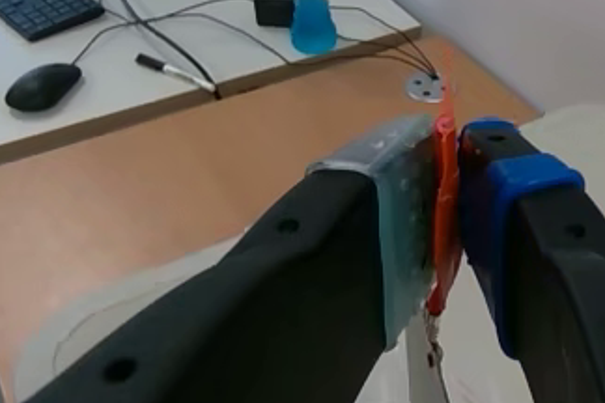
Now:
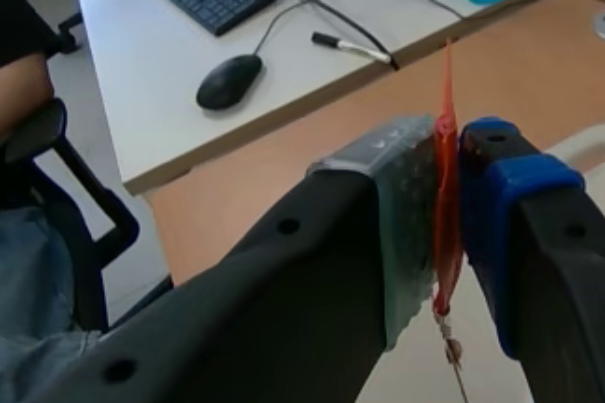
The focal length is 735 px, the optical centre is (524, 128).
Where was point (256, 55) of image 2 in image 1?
[75, 65]
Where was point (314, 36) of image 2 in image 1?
[139, 57]
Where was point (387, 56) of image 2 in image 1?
[212, 86]
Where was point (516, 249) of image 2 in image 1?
on the gripper
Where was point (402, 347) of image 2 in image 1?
hidden
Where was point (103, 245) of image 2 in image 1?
out of view
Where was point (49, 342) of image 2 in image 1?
out of view
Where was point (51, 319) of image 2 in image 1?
out of view
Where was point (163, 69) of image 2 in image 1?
out of view
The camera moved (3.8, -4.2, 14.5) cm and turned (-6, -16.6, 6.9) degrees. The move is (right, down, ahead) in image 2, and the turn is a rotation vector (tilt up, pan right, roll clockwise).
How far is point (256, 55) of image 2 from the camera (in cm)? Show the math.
In image 1: (75, 65)
Lens distortion: too large to triangulate
Estimated depth ≈ 99.8 cm
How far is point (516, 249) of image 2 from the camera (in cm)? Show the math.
In image 1: it moves with the camera, so can't triangulate
Estimated depth ≈ 10.1 cm
